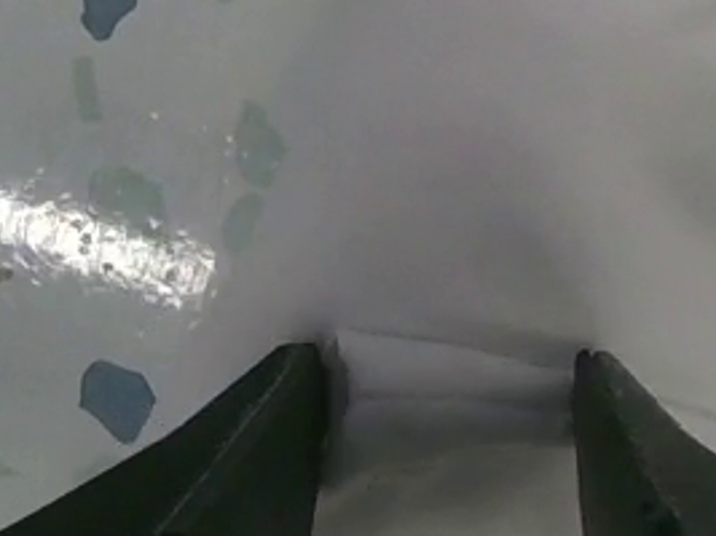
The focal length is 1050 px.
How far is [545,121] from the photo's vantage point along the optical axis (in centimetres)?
16.2

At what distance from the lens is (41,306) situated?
0.609 feet

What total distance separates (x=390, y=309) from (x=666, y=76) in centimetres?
5.8

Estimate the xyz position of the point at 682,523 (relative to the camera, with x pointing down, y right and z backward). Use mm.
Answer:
(21, 26, -83)

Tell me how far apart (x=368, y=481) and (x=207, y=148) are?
0.062 m

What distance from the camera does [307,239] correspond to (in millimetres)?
177

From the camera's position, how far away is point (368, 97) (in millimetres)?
170

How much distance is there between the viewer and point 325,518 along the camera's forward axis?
0.185 m

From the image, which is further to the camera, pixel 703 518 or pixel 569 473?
pixel 569 473

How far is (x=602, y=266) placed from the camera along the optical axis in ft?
0.549

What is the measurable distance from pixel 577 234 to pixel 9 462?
10.6 centimetres

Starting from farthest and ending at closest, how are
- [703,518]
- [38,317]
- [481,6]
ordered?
[38,317], [481,6], [703,518]

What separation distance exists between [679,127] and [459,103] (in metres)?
0.035

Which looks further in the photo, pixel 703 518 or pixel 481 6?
pixel 481 6

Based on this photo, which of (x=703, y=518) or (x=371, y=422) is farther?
(x=371, y=422)

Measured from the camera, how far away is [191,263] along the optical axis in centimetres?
18.3

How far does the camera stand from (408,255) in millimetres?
171

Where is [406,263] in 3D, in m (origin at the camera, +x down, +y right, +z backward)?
(-0.001, 0.008, -0.171)

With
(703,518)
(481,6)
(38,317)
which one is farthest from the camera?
(38,317)

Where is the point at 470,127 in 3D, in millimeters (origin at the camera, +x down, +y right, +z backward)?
(-22, 18, -165)

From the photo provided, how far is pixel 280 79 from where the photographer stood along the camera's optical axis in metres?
0.174

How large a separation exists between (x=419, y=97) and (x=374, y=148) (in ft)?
0.037

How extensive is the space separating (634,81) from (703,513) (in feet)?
0.294
